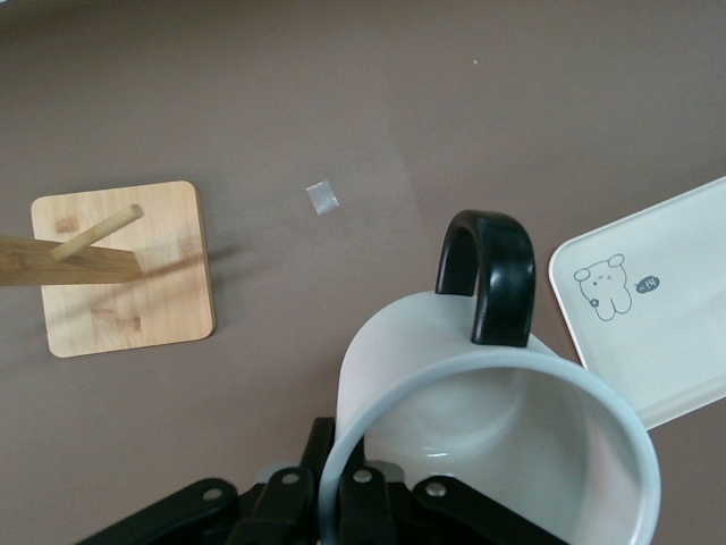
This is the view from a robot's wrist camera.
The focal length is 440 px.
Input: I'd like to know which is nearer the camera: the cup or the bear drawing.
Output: cup
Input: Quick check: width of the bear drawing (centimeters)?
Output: 5
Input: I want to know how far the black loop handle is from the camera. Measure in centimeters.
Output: 13
